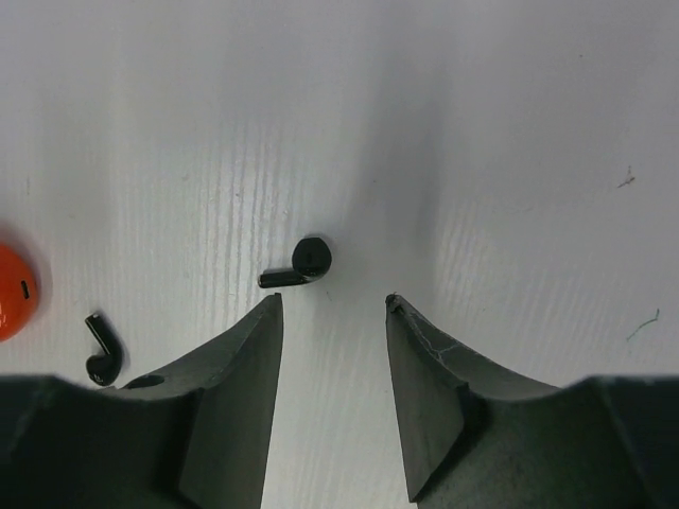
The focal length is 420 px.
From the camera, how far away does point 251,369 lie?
92mm

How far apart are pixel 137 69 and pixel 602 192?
182 mm

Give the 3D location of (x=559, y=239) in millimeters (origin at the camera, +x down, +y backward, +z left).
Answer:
(-7, -159, -85)

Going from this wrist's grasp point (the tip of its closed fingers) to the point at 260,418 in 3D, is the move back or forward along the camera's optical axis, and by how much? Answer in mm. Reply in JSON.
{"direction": "back", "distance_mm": 47}

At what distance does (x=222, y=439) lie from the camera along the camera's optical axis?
6.8cm

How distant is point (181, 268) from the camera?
176 millimetres

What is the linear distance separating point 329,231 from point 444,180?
48 mm

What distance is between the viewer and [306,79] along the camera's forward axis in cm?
15.2

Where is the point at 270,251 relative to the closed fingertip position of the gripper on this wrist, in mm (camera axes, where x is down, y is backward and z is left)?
(-18, -21, 27)

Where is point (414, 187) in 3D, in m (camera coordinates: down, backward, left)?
(-0.026, -0.159, -0.029)

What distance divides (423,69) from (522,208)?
0.064 meters

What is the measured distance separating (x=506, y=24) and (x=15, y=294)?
0.713 feet

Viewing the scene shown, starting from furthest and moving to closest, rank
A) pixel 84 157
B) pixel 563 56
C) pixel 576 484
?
pixel 84 157 > pixel 563 56 > pixel 576 484

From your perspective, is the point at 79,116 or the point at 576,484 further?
the point at 79,116

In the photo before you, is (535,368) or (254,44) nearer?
(254,44)

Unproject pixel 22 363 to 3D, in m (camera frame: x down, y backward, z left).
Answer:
(0.051, -0.195, 0.151)

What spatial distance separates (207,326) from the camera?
7.15 inches

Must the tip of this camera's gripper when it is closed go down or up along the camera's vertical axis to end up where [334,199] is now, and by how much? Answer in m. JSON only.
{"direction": "up", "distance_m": 0.039}

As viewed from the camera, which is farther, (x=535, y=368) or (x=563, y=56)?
(x=535, y=368)

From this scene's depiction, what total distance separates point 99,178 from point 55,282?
5.4 cm

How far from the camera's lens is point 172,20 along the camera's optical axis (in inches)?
5.93

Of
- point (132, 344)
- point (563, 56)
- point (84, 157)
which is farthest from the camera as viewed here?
point (132, 344)

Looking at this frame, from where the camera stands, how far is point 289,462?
0.647 feet

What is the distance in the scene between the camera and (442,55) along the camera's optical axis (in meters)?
0.146

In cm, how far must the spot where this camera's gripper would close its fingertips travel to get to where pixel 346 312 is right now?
2.6

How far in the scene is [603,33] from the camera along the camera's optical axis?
0.461ft

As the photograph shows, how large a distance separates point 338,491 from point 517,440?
17.8cm
